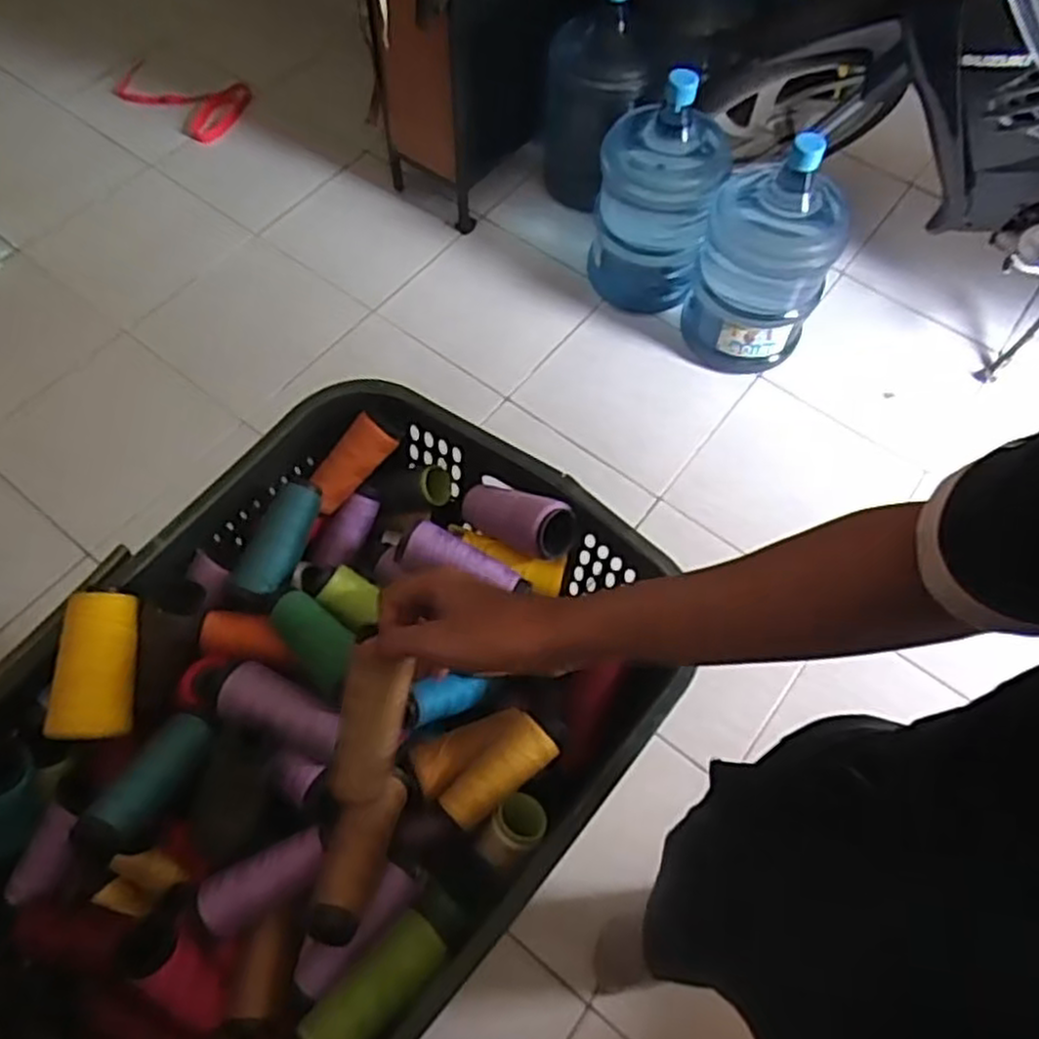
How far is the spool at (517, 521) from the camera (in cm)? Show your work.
Edge pixels: (461, 506), (574, 535)
Physical size ≈ 10.5 cm
Size in pixels = √((574 − 461)² + (535 − 506)²) = 117 px
Focal length ≈ 760 px
Depth = focal length × physical size / size in pixels = 760 × 10.5 / 117 = 68.2 cm
